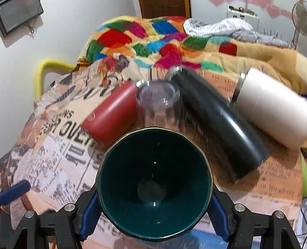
[request] What distance is there between the white flask at pixel (x=273, y=112) and the dark green cup at pixel (x=154, y=182)? Answer in a sentence.
[reply] The white flask at pixel (x=273, y=112) and the dark green cup at pixel (x=154, y=182) sit about 7.2 in from each other.
[request] Report the depth value at the colourful blanket at pixel (x=157, y=43). Answer in a sentence.
[reply] Measured from the camera, the colourful blanket at pixel (x=157, y=43) is 27.1 in away.
[request] How far is the newspaper-print table cover at pixel (x=266, y=187) from the colourful blanket at pixel (x=157, y=43)? Answer in a sentence.
[reply] The segment joining the newspaper-print table cover at pixel (x=266, y=187) and the colourful blanket at pixel (x=157, y=43) has a length of 29.5 in.
[request] Can you estimate how far the black flask at pixel (x=220, y=130) is from the red flask at pixel (x=111, y=114)? Answer in a sentence.
[reply] The estimated distance from the black flask at pixel (x=220, y=130) to the red flask at pixel (x=111, y=114) is 5.8 in.
